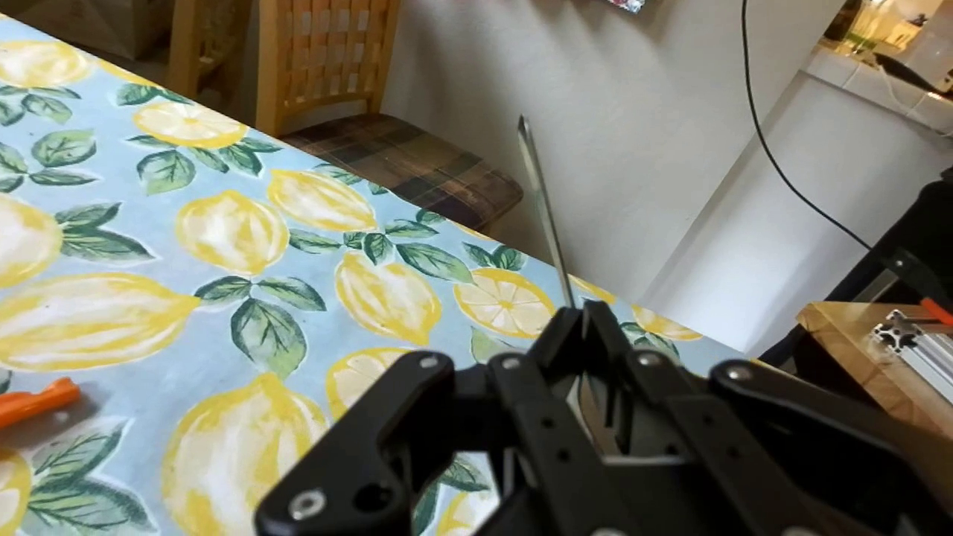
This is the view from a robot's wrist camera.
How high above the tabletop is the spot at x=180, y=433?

0 cm

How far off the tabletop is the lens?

24 cm

